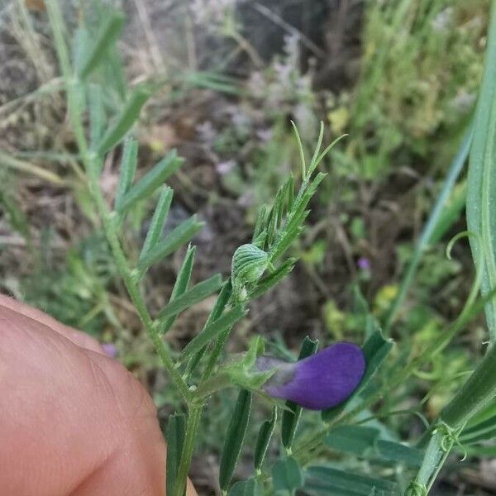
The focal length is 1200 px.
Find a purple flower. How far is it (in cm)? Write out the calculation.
Location: (317, 376)
Opposite edges: (264, 385), (364, 368)
Size in pixels = √((364 − 264)² + (385 − 368)²) = 101 px
Physical size ≈ 1.5 cm
Distance from the camera = focal length × physical size / size in pixels = 1200 × 1.5 / 101 = 17.8 cm
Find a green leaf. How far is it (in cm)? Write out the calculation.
Location: (292, 406)
Opposite edges: (284, 446), (309, 337)
Size in pixels = √((309 − 284)² + (446 − 337)²) = 112 px
Physical size ≈ 1.8 cm
Distance from the camera = focal length × physical size / size in pixels = 1200 × 1.8 / 112 = 19.3 cm
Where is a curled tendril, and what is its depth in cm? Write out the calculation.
Location: (477, 264)
Opposite edges: (464, 316), (467, 231)
Size in pixels = √((467 − 464)² + (316 − 231)²) = 85 px
Physical size ≈ 1.2 cm
Distance from the camera = focal length × physical size / size in pixels = 1200 × 1.2 / 85 = 16.9 cm
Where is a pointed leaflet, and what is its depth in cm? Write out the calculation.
Location: (235, 438)
Opposite edges: (222, 490), (246, 391)
Size in pixels = √((246 − 222)² + (490 − 391)²) = 102 px
Physical size ≈ 1.7 cm
Distance from the camera = focal length × physical size / size in pixels = 1200 × 1.7 / 102 = 20.0 cm
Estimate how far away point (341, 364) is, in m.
0.178
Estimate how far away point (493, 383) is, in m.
0.172
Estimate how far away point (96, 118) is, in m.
0.196
